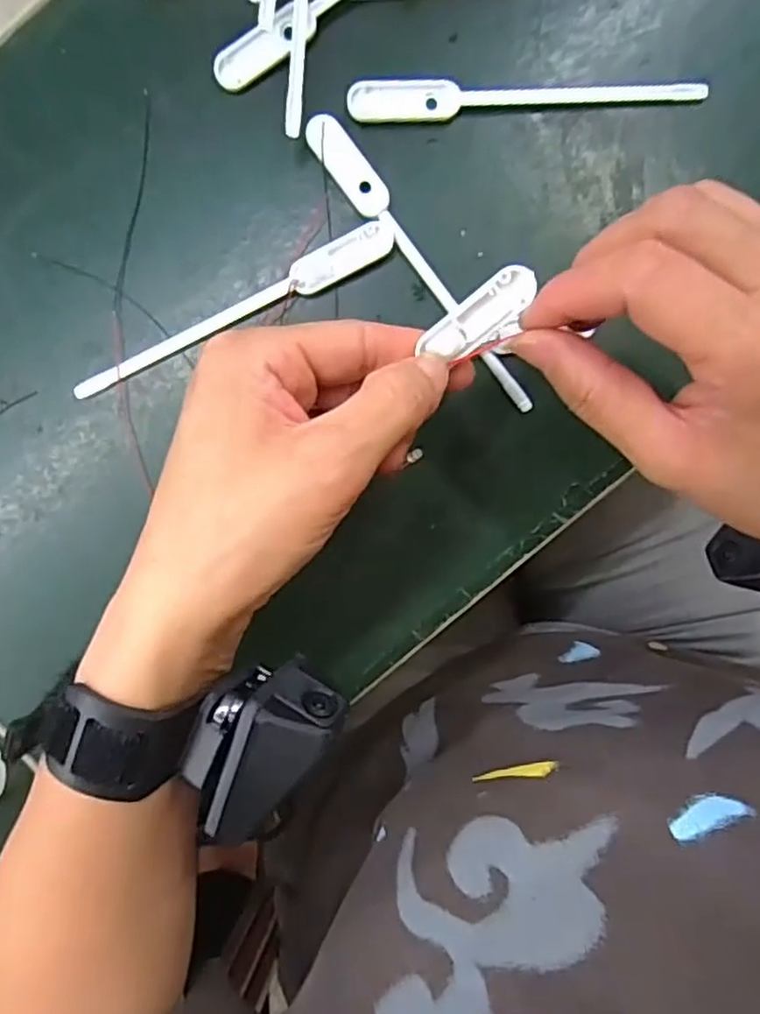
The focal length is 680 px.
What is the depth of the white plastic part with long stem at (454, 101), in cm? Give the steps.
Endpoints: (346, 101), (704, 101)
Actual span ≈ 14.6 cm
Span in pixels = 704 − 346 = 358 px
Depth = focal length × actual span ÷ span in pixels = 680 × 14.6 ÷ 358 = 27.7 cm
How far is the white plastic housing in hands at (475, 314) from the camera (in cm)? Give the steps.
Endpoints: (417, 356), (525, 266)
Actual span ≈ 4.6 cm
Span in pixels = √((525 − 417)² + (356 − 266)²) = 141 px
Depth = focal length × actual span ÷ span in pixels = 680 × 4.6 ÷ 141 = 22.2 cm
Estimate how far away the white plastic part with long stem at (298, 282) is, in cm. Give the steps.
Endpoints: (76, 399), (391, 230)
Actual span ≈ 14.9 cm
Span in pixels = √((391 − 76)² + (399 − 230)²) = 357 px
Depth = focal length × actual span ÷ span in pixels = 680 × 14.9 ÷ 357 = 28.4 cm
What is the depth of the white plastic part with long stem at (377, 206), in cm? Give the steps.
Endpoints: (311, 119), (529, 411)
Actual span ≈ 15.1 cm
Span in pixels = √((529 − 311)² + (411 − 119)²) = 364 px
Depth = focal length × actual span ÷ span in pixels = 680 × 15.1 ÷ 364 = 28.2 cm
